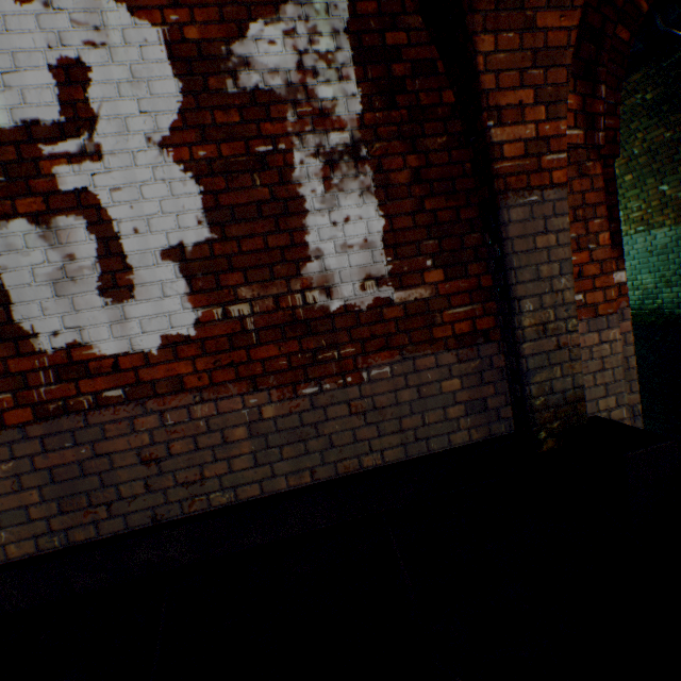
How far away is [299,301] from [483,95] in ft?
5.20

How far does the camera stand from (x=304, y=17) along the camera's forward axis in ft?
6.58

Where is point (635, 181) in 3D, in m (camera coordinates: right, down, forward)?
(5.04, -2.72, 5.82)

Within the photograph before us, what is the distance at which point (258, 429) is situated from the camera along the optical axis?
2.09 meters

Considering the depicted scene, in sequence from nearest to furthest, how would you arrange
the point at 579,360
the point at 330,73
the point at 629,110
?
the point at 330,73, the point at 579,360, the point at 629,110

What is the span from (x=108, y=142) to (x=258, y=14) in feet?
3.71

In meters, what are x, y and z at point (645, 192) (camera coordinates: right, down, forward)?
(5.14, -2.50, 5.75)

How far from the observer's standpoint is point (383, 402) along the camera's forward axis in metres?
2.21

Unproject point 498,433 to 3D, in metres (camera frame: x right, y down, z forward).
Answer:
(1.10, 0.65, 2.36)

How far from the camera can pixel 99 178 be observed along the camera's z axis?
1.87m

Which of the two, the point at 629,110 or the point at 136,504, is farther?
the point at 629,110

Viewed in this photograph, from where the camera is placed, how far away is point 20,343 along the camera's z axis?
1853 mm

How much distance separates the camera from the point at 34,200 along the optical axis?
1828mm

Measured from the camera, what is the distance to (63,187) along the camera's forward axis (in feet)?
6.06

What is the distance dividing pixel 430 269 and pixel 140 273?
174 cm

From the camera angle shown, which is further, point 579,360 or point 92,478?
point 579,360

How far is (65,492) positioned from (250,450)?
1035 mm

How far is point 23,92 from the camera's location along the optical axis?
179cm

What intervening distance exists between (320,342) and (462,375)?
3.23 feet

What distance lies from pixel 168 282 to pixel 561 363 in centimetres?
248

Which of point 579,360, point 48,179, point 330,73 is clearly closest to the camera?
point 48,179

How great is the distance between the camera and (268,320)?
81.3 inches

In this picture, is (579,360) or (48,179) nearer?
(48,179)
